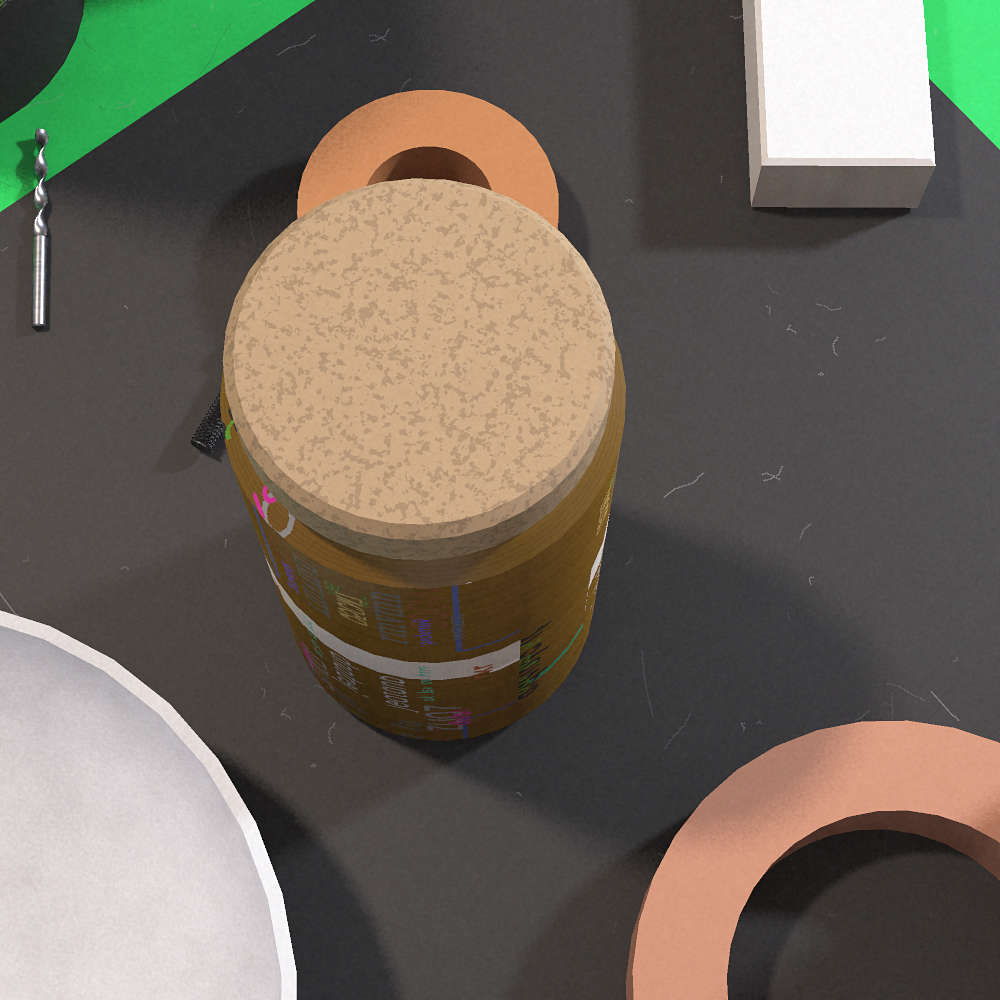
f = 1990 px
Question: Length of the straight line joining the jar located at (427, 449) and point (172, 911)? Measure in cm. Return JSON.
Answer: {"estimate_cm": 15.7}

Question: How far into the scene is point (256, 946), counting from the camera? Measure in cm. Return JSON.
Answer: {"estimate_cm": 41.3}

Question: Next: point (117, 599) or the jar located at (427, 449), which is closer to the camera? Return JSON.
Answer: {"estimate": "jar located at (427, 449)"}

Question: distance from camera to point (847, 166)? Measure in cm. Return JSON.
Answer: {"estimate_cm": 48.4}

